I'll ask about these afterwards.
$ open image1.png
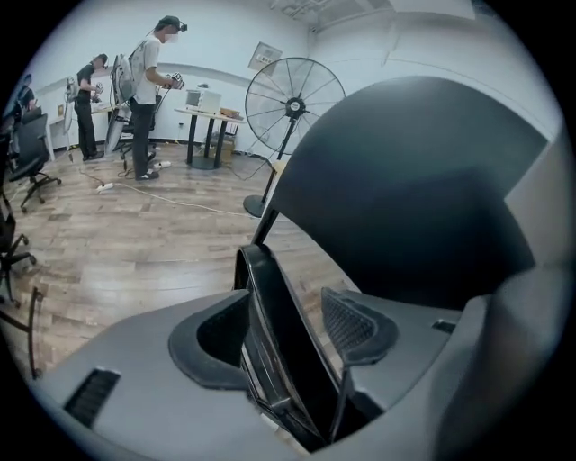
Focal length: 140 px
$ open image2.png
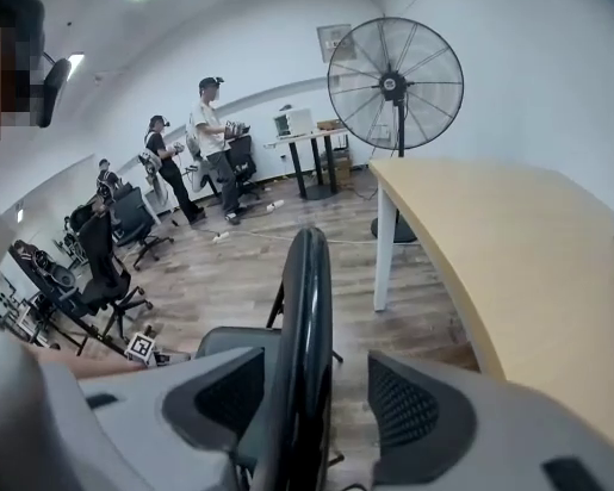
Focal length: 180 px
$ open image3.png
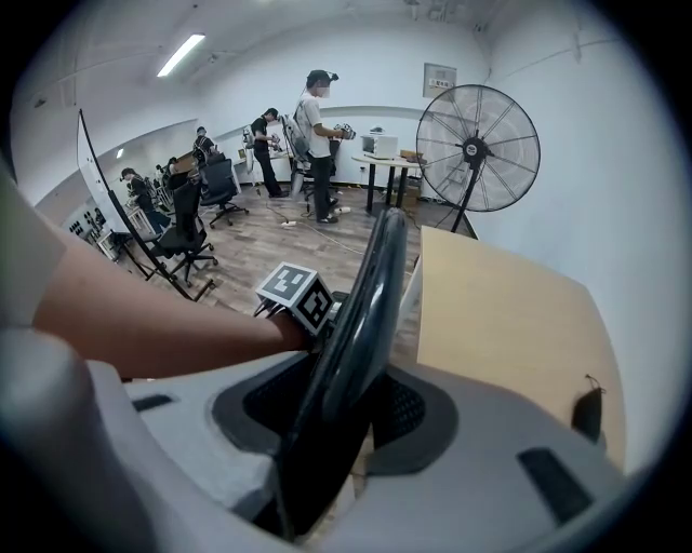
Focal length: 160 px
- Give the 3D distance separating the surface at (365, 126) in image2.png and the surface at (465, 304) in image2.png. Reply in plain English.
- Approximately 127 cm.
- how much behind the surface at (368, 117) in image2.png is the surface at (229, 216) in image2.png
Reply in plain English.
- Around 126 cm deeper.
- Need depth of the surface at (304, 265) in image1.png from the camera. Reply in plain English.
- Depth: 121 cm.
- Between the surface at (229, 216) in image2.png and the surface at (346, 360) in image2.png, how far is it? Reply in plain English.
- My estimate is 217 cm.
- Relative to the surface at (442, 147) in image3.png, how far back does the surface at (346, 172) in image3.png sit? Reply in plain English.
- Roughly 215 cm.
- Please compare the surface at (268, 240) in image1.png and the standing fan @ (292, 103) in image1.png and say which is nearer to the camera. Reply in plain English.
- The standing fan @ (292, 103) in image1.png is closer.
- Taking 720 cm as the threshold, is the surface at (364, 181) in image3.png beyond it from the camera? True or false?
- False.
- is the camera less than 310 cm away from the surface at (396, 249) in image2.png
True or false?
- True.
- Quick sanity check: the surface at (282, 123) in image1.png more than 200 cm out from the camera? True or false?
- False.
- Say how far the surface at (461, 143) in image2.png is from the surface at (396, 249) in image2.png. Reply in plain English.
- I get 116 cm.
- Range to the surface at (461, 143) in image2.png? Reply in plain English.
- Its depth is about 119 cm.
